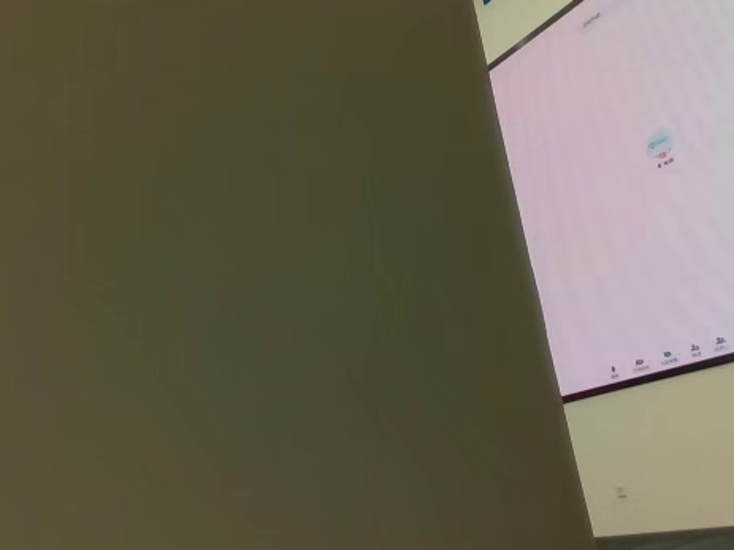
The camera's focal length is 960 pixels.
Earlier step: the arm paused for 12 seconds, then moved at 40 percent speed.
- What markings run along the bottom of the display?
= There is a row of small dark icons with tiny labels under them.
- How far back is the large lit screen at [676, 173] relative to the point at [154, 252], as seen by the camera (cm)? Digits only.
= 479.3
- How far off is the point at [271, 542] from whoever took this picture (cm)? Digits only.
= 47.9
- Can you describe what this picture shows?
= A large, dark olive-brown surface blocks most of the view, with a lit screen on a pale wall visible to its right.
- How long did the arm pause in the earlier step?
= 12 seconds
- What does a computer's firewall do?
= Filters network traffic to block unwanted connections.
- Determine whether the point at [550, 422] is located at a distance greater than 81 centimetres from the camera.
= No
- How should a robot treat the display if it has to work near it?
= Avoid bumping or pressing on it.
